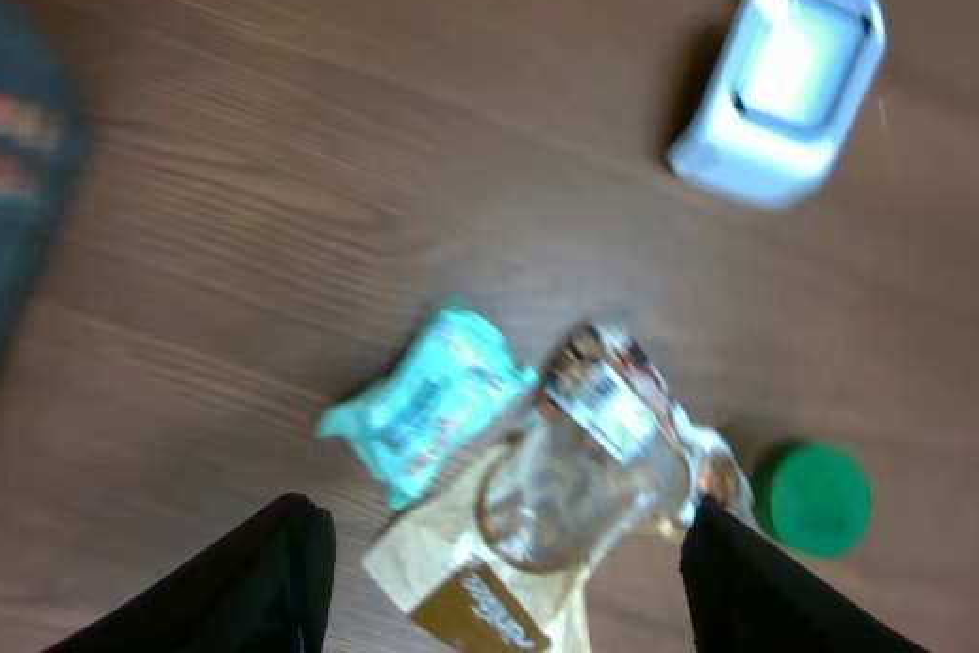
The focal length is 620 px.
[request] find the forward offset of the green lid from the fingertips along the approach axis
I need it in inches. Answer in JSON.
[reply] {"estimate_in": 8.0}
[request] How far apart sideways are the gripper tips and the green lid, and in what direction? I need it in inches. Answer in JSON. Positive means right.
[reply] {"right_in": 7.0}
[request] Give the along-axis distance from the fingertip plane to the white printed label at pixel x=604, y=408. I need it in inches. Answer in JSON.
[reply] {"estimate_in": 9.7}
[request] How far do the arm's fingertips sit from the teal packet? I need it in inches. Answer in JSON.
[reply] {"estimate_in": 11.0}
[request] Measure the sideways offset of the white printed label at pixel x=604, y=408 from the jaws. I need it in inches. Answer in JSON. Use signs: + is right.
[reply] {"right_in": 2.5}
